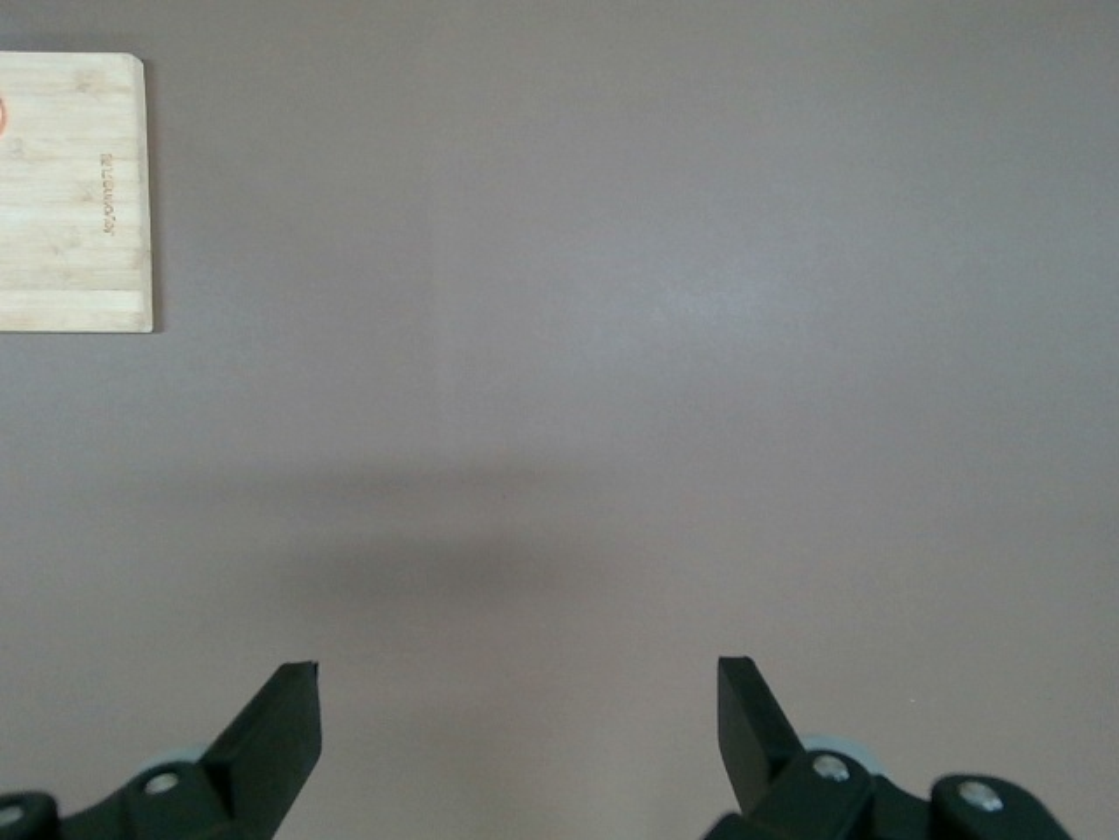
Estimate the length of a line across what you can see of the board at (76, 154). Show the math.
True size ≈ 23.9 cm
Edges: (76, 55), (76, 331)
Size in pixels = 331 - 55 = 276 px
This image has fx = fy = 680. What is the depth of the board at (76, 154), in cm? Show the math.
Depth = focal length * true size / size in pixels = 680 * 23.9 / 276 = 58.9 cm
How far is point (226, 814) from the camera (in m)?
0.089
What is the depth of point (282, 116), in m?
0.597
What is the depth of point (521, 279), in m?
0.604
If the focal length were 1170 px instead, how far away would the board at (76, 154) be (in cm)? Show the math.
Depth = focal length * true size / size in pixels = 1170 * 23.9 / 276 = 101.3 cm
